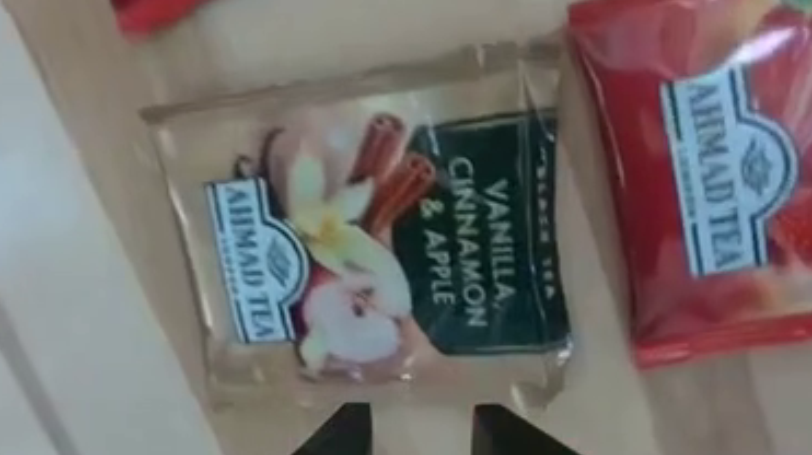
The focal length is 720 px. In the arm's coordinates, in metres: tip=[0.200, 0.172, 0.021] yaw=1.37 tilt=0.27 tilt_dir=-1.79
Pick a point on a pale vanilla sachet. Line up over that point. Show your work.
Pale vanilla sachet: pixel (386, 237)
Where the gripper would land: (452, 350)
Offset right in the image ≈ -0.013 m
Offset up in the image ≈ 0.021 m
Image right, in the arm's axes = (cos(yaw), sin(yaw)) = (cos(1.37), sin(1.37)) = (0.199, 0.980)
Image up, in the arm's axes = (-sin(yaw), cos(yaw)) = (-0.980, 0.199)
Move = offset right * image right + offset up * image up = -0.013 * (0.199, 0.980) + 0.021 * (-0.980, 0.199) = (-0.023, -0.009) m
Target = tip + move = (0.200, 0.172) + (-0.023, -0.009) = (0.177, 0.163) m
Length of the move = sqrt((-0.023)^2 + (-0.009)^2) = 0.025 m
Lined up before moving (within 0.02 m)? 0.025 >= 0.02, so no
